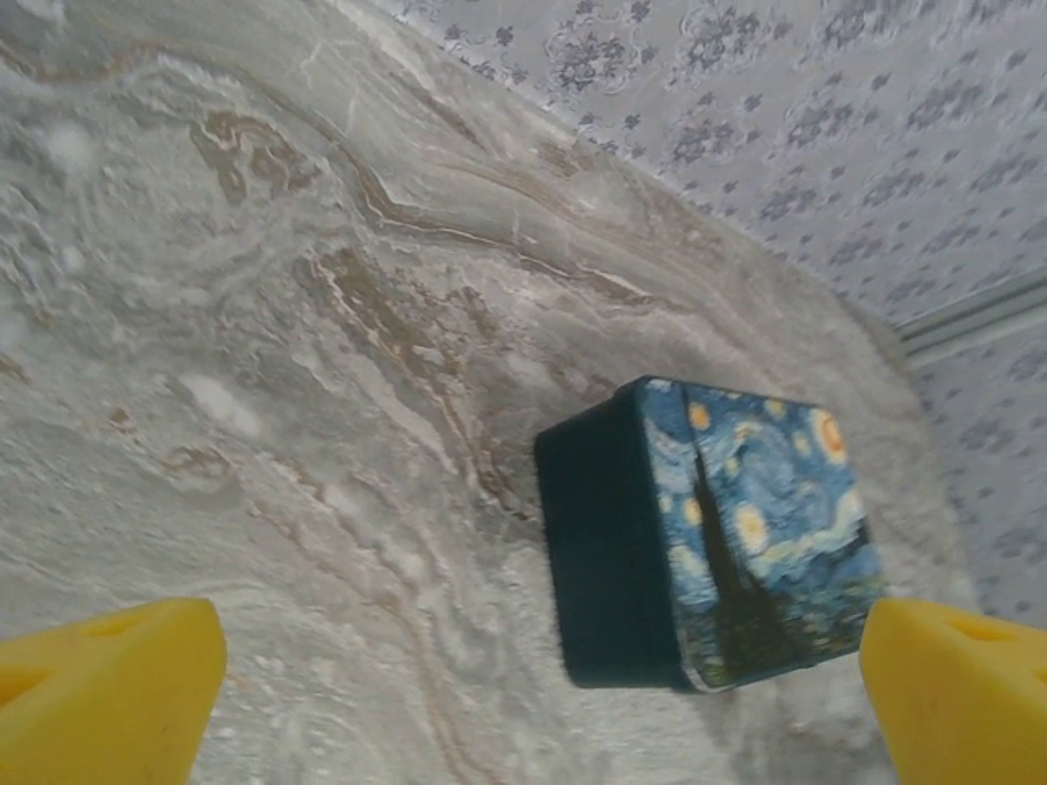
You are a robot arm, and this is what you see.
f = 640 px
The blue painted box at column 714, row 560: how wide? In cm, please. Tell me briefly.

Around 12.7 cm, I'd say.

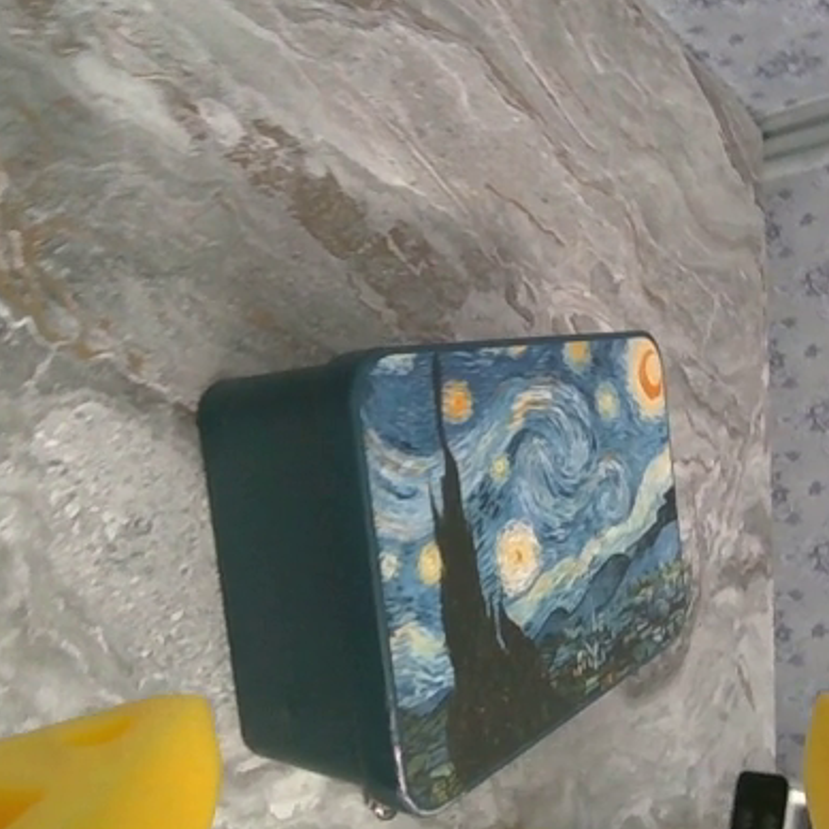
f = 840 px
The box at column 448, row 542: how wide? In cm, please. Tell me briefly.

Around 12.7 cm, I'd say.

